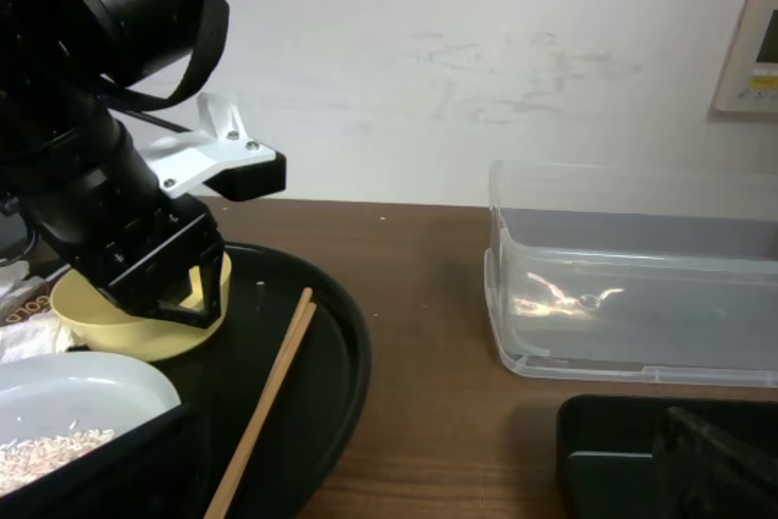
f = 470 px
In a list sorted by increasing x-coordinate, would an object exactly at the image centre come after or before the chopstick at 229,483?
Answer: after
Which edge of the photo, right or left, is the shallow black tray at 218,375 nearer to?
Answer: left
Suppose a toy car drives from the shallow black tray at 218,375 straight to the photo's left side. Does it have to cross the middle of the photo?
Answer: no
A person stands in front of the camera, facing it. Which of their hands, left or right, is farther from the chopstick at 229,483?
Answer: left
